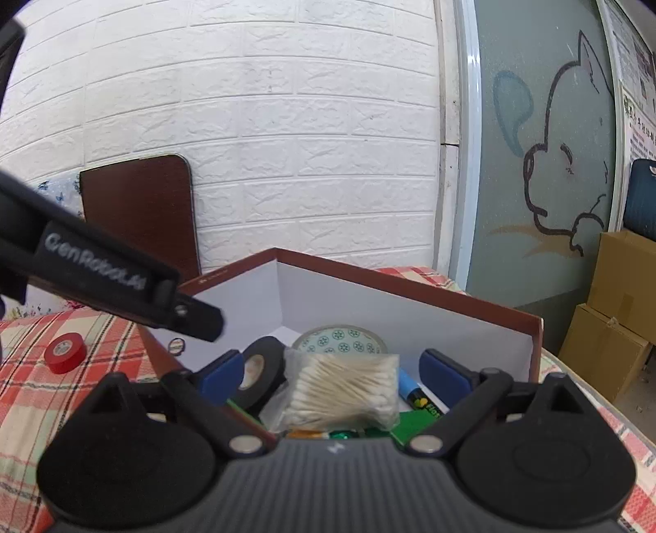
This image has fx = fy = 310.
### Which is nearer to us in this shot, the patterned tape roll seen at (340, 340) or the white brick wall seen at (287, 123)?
the patterned tape roll

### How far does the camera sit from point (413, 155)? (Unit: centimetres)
roughly 54.0 cm

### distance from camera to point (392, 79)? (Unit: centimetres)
roughly 47.1 cm

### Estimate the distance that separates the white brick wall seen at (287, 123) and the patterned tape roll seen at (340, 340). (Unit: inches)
roughly 14.5 in

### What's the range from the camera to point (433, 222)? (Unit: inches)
roughly 24.0 in

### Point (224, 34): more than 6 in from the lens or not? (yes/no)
yes

